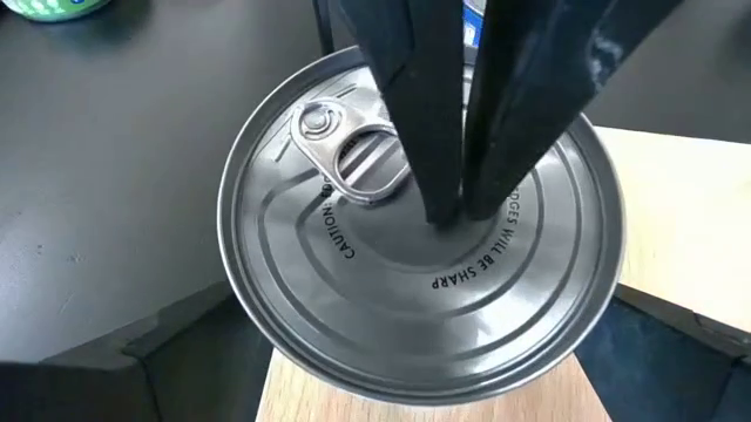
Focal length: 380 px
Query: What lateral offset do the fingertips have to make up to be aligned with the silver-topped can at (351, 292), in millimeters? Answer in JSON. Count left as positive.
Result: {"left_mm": 16}
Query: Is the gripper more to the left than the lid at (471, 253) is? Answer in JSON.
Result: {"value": true}
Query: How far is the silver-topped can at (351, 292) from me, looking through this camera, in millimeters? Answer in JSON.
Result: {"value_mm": 82}
